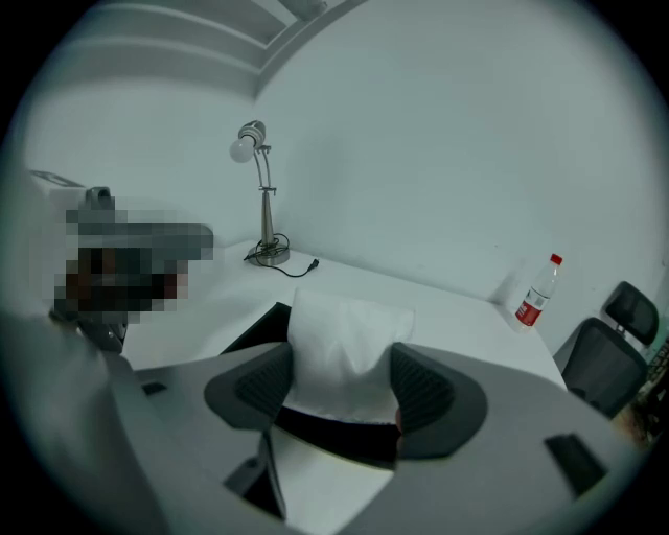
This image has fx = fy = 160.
Looking through the camera, the box seen at (252, 329) is about 170 mm away.
Straight-line distance, pixel (416, 350) to the box seen at (252, 329): 178 mm.
Between pixel (271, 153) and pixel (411, 363), the one that lies farther from the camera is pixel (271, 153).
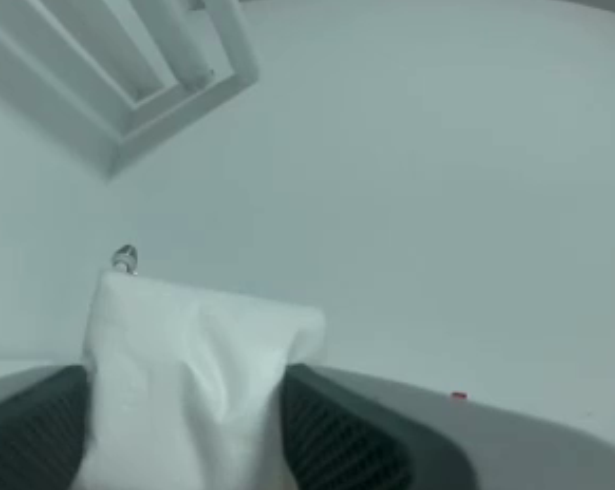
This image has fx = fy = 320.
Looking through the camera, pixel (271, 275) is about 870 mm away.
Straight-line distance, pixel (132, 222) to the white tissue pack seen at (191, 379): 1016 mm.
Between pixel (254, 170) and pixel (100, 476), the one that lies farther from the camera is pixel (254, 170).
